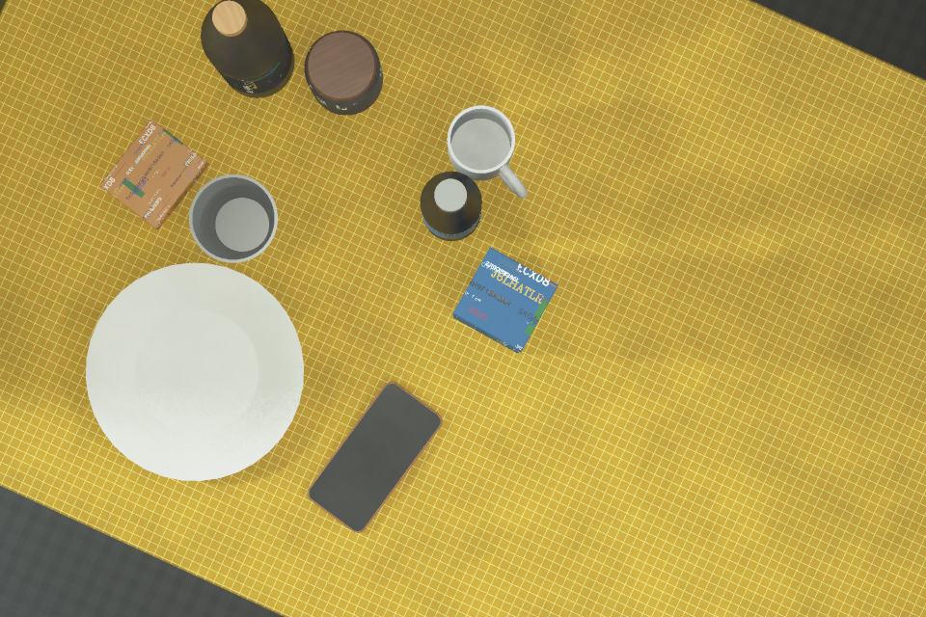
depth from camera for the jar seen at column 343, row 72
2.34m
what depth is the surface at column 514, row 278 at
2.26m
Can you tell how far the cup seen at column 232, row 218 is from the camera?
2.45m
